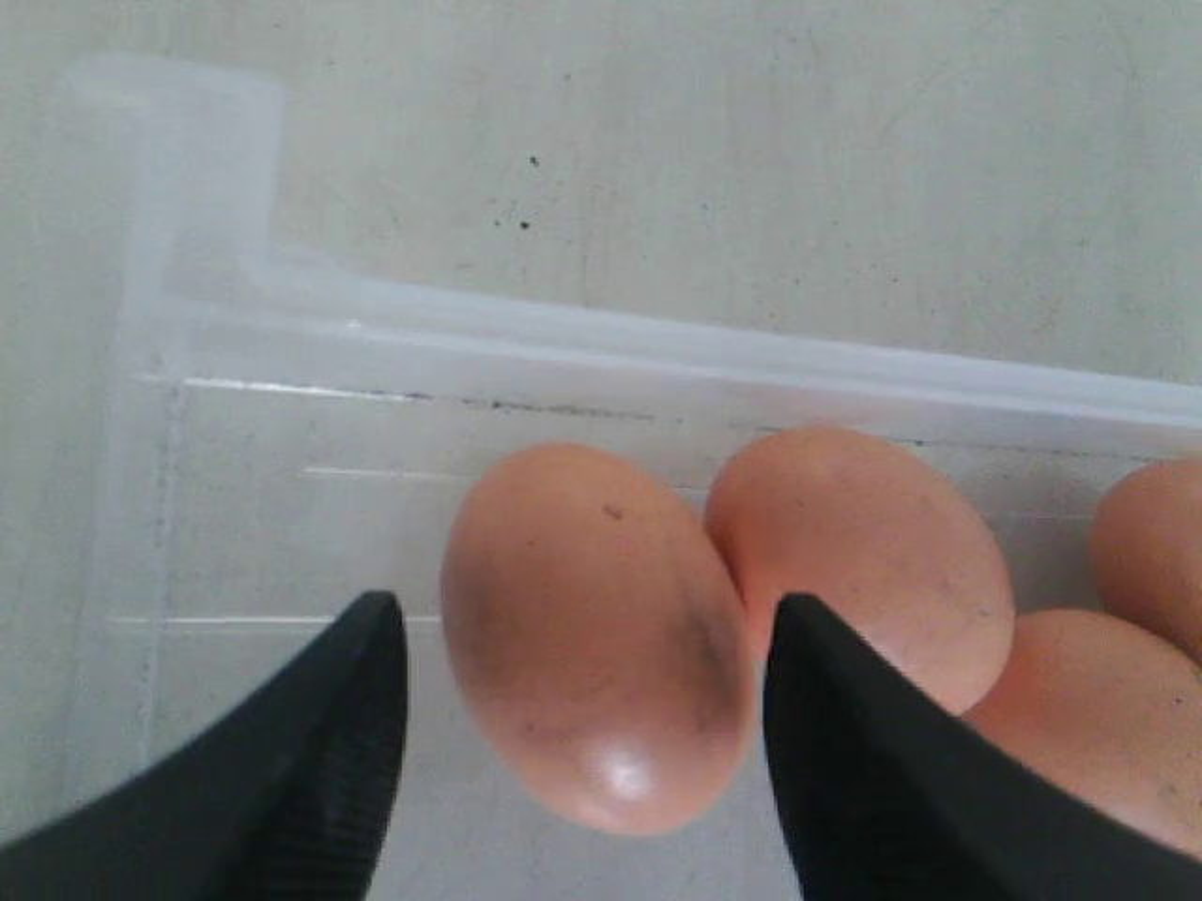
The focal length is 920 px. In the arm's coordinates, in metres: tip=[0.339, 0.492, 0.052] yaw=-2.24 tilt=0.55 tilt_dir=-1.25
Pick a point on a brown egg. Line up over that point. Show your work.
Brown egg: pixel (594, 627)
Spot straight below the gripper: (593, 654)
Offset right in the image ≈ -0.002 m
Offset up in the image ≈ 0.004 m
Image right, in the arm's axes = (cos(yaw), sin(yaw)) = (cos(-2.24), sin(-2.24)) = (-0.620, -0.784)
Image up, in the arm's axes = (-sin(yaw), cos(yaw)) = (0.784, -0.620)
Move = offset right · image right + offset up · image up = -0.002 · (-0.620, -0.784) + 0.004 · (0.784, -0.620) = (0.004, -0.001) m
New position = tip + move = (0.339, 0.492) + (0.004, -0.001) = (0.343, 0.491) m
Length of the move = √(0.004² + (-0.001)²) = 0.004 m
Lined up already (within 0.02 m)? 0.004 < 0.02, so yes
